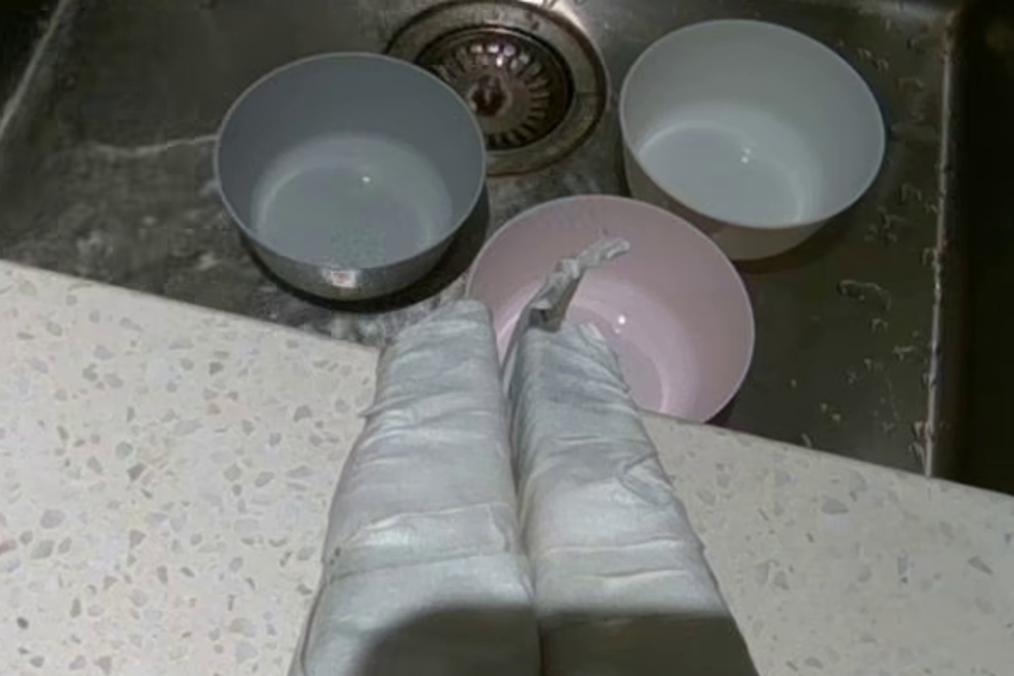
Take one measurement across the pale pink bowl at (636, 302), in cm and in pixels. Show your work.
True size: about 12.1 cm
Opposite edges: (487, 244), (753, 348)
Apparent size = sqrt((753 - 487)^2 + (348 - 244)^2) = 286 px
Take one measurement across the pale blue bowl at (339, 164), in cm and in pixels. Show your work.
True size: about 11.6 cm
Opposite edges: (242, 93), (447, 244)
Apparent size = sqrt((447 - 242)^2 + (244 - 93)^2) = 255 px
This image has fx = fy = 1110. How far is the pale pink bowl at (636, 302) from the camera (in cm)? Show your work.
Distance = focal length * true size / apparent size = 1110 * 12.1 / 286 = 47.0 cm
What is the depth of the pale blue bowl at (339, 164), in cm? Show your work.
Distance = focal length * true size / apparent size = 1110 * 11.6 / 255 = 50.5 cm
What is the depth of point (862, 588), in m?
0.221
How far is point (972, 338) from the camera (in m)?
0.477
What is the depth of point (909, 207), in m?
0.526
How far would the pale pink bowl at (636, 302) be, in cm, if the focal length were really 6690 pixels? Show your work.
Distance = focal length * true size / apparent size = 6690 * 12.1 / 286 = 283.0 cm
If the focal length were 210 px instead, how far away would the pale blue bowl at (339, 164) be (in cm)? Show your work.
Distance = focal length * true size / apparent size = 210 * 11.6 / 255 = 9.6 cm
